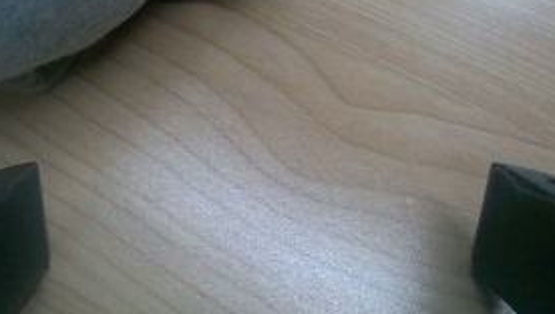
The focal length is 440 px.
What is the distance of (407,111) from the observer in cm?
11.8

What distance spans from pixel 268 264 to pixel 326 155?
0.101 feet

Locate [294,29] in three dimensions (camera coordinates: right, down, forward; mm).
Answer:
(5, -37, 127)

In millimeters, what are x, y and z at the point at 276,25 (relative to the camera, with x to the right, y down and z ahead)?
(-1, -38, 127)

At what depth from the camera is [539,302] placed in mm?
76

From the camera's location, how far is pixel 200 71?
117 millimetres

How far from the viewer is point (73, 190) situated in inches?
3.90

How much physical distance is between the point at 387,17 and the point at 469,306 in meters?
0.080

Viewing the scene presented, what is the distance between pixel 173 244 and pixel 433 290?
5.7 cm

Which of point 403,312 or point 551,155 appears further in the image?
point 551,155

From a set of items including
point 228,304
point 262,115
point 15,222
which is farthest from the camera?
point 262,115

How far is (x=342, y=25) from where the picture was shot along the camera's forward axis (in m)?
0.129

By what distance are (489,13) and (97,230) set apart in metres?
0.125

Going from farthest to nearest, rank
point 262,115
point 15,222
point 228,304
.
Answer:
point 262,115, point 228,304, point 15,222

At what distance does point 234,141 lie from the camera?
109 mm

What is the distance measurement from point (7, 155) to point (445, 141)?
110mm

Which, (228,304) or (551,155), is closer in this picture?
(228,304)

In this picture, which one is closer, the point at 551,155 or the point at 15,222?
the point at 15,222

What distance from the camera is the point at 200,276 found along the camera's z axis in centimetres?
9.4

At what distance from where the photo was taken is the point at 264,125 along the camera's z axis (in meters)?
0.112

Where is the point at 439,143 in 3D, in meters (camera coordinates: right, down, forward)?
(0.040, -0.003, 0.115)

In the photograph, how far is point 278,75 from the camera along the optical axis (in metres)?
0.119

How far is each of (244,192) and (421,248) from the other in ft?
0.136
